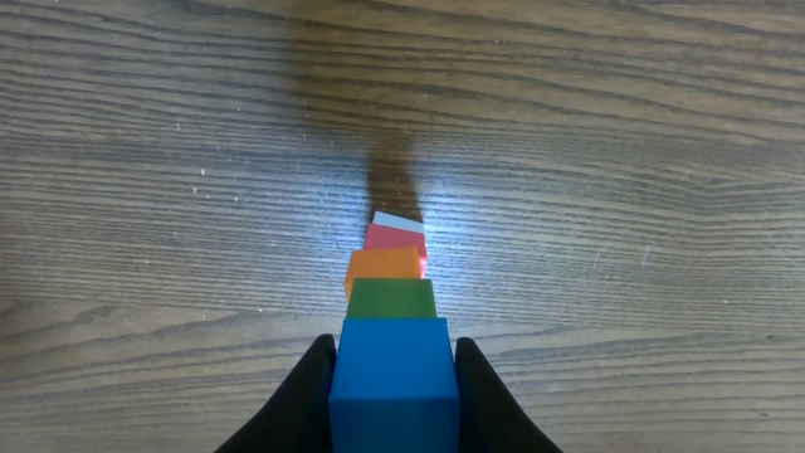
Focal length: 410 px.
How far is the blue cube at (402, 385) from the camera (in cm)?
8.0
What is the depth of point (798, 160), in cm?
20.3
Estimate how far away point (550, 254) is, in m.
0.220
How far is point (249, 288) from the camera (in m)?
0.227
